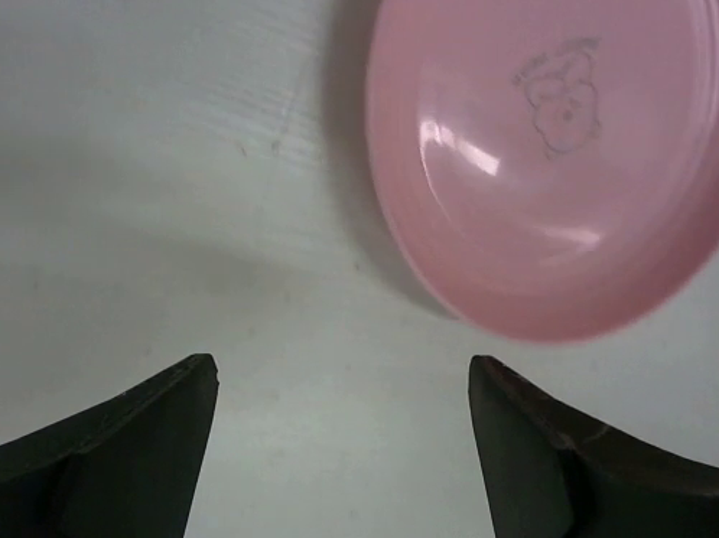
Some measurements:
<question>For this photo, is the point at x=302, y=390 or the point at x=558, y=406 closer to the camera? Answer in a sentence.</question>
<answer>Checking the point at x=302, y=390 against the point at x=558, y=406, the one with less depth is the point at x=558, y=406.</answer>
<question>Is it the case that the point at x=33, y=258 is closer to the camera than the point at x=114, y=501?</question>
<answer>no</answer>
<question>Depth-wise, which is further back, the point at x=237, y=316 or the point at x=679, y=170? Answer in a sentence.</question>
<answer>In terms of distance to the camera, between the point at x=237, y=316 and the point at x=679, y=170 the larger belongs to the point at x=679, y=170.</answer>
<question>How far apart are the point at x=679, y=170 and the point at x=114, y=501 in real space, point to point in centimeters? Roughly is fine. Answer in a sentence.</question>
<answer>Going straight from the point at x=679, y=170 to the point at x=114, y=501 covers 27 cm.</answer>
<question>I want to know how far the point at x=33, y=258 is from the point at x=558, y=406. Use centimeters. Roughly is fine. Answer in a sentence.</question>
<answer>distance from the point at x=33, y=258 to the point at x=558, y=406 is roughly 17 cm</answer>
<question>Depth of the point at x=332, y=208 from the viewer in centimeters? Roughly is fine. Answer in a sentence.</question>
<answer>From where the picture was taken, the point at x=332, y=208 is about 22 cm away.</answer>
